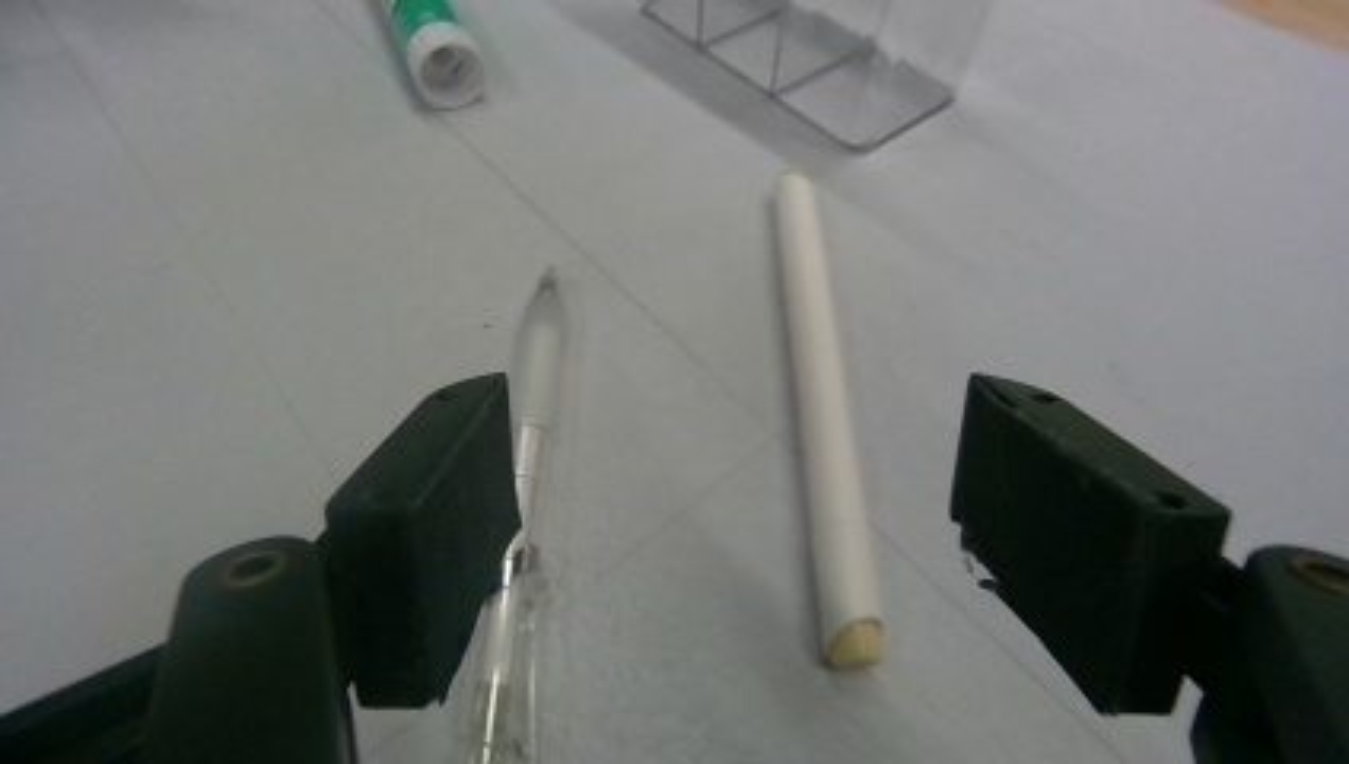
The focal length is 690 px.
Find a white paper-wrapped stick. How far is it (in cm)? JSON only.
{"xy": [835, 501], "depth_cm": 15.9}
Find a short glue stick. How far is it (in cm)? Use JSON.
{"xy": [447, 71], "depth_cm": 24.2}
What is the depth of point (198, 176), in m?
0.230
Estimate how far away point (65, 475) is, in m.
0.169
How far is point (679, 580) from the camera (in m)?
0.157
